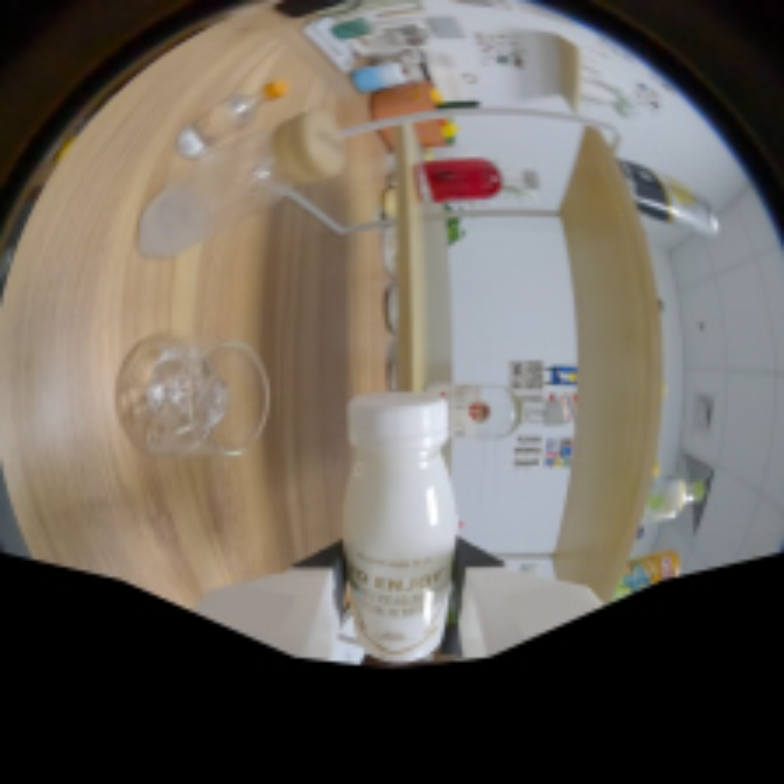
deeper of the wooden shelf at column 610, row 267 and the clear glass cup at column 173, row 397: The wooden shelf
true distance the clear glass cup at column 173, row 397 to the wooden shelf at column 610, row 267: 319 mm
